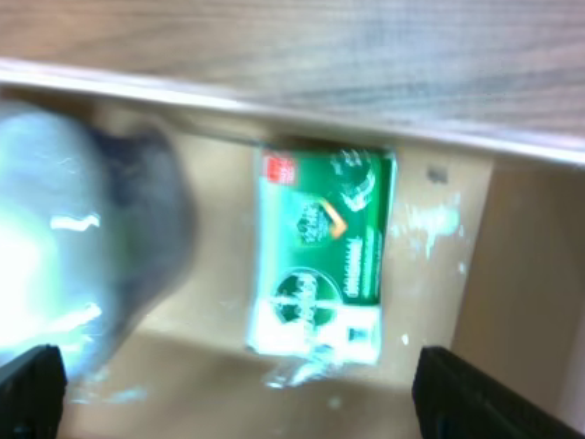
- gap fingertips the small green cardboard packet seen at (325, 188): 10.6 cm
